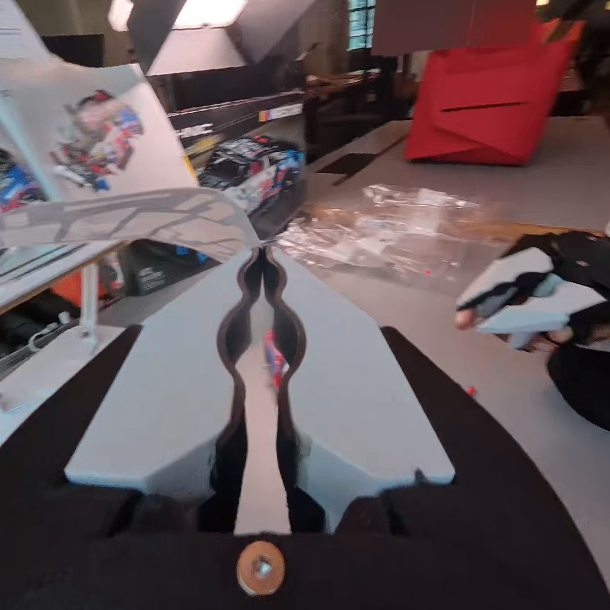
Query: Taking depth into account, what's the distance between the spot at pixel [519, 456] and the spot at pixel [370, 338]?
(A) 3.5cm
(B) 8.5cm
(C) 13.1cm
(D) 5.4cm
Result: A
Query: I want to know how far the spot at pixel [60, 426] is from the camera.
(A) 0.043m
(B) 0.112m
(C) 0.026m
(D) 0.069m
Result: D
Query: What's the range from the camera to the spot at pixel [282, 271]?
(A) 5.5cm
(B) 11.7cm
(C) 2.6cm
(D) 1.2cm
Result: B
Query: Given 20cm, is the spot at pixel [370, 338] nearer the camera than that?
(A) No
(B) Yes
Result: B
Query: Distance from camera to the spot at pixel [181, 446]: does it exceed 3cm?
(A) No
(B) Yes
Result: B
